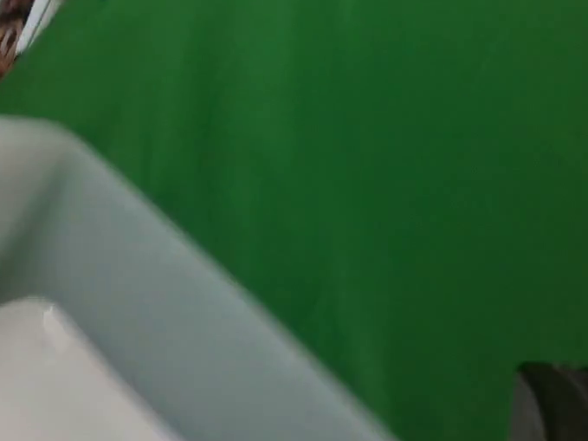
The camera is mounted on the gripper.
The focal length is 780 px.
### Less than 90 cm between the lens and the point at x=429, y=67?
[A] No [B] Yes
[B] Yes

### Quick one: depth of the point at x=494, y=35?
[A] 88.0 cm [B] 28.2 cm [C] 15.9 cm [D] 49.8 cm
[D] 49.8 cm

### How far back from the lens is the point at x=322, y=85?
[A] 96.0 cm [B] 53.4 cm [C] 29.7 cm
[B] 53.4 cm

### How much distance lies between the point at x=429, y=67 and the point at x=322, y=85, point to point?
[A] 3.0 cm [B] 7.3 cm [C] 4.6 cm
[B] 7.3 cm

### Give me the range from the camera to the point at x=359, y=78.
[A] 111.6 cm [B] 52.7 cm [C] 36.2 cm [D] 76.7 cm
[B] 52.7 cm

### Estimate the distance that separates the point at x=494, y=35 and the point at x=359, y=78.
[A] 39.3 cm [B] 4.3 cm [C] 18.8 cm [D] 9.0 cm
[D] 9.0 cm

